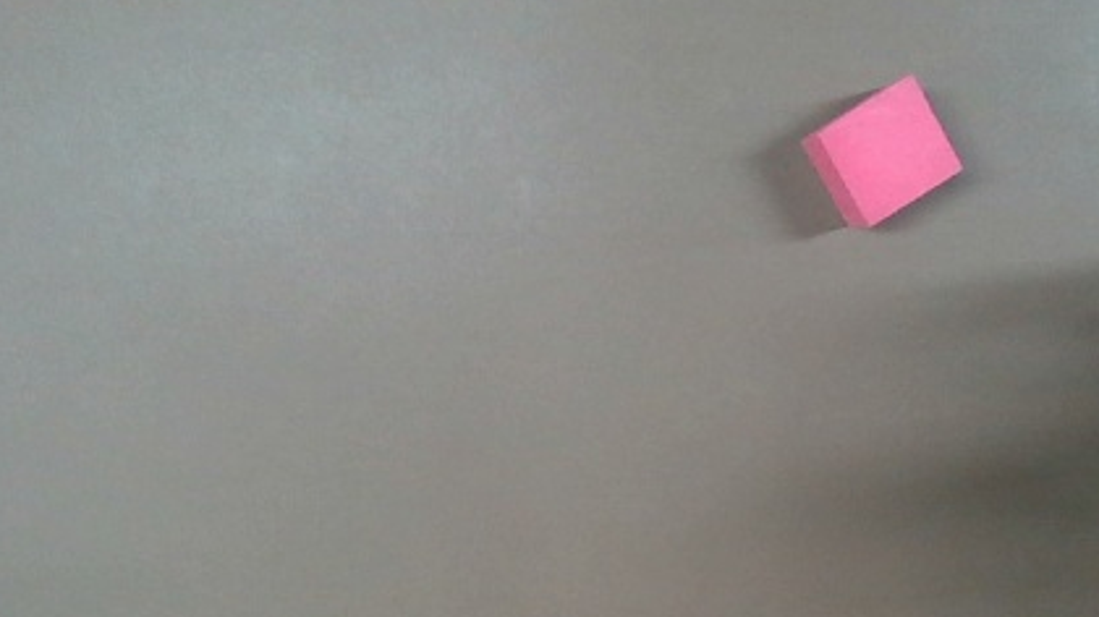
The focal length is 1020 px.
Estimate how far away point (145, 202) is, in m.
0.61
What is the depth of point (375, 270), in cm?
62.1
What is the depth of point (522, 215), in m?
0.61
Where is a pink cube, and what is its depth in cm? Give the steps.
Position in the image: (877, 158)
Edge pixels: (856, 107), (911, 202)
Apparent size = sqrt((911 - 856)^2 + (202 - 107)^2) = 110 px
Real size: about 5.9 cm
Depth = focal length * real size / apparent size = 1020 * 5.9 / 110 = 54.7 cm
